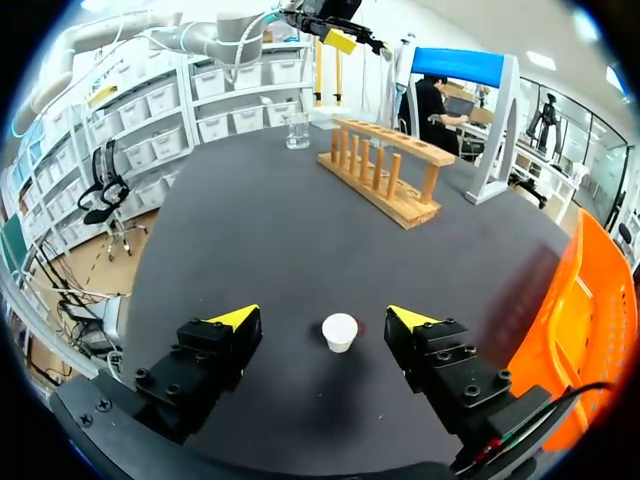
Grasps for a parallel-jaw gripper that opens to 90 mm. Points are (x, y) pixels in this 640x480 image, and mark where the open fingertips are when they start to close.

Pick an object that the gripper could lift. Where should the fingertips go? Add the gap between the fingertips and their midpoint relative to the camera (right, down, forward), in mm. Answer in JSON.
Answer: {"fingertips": [[307, 336], [369, 340]], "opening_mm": 44, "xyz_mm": [10, 73, 132]}

